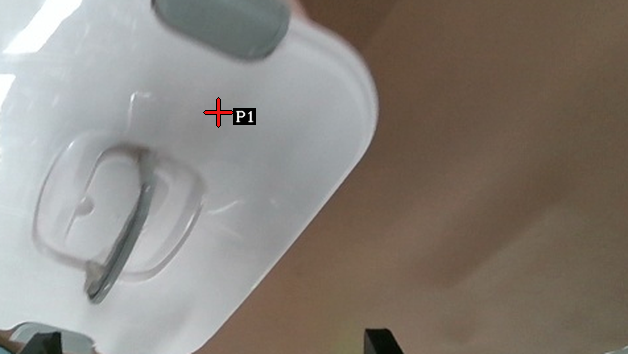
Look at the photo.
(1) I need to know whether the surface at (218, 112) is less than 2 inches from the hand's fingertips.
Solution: No.
